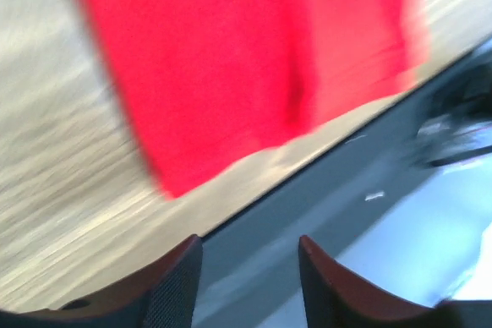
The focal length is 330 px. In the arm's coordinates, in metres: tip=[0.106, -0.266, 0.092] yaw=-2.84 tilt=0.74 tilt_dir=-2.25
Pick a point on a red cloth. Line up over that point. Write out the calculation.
Red cloth: at (224, 77)
Spot straight below the gripper: (176, 185)
Error right in the picture ≈ 0.036 m
Error up in the picture ≈ 0.060 m
Picture right, in the arm's axes = (cos(yaw), sin(yaw)) = (cos(-2.84), sin(-2.84)) = (-0.955, -0.297)
Picture up, in the arm's axes = (-sin(yaw), cos(yaw)) = (0.297, -0.955)
Move = error right × picture right + error up × picture up = 0.036 × (-0.955, -0.297) + 0.060 × (0.297, -0.955) = (-0.017, -0.068) m
Goal = tip + move = (0.106, -0.266) + (-0.017, -0.068) = (0.089, -0.334) m
Length of the move = √((-0.017)² + (-0.068)²) = 0.070 m
Lined up already (within 0.02 m)? 0.070 ≥ 0.02, so no
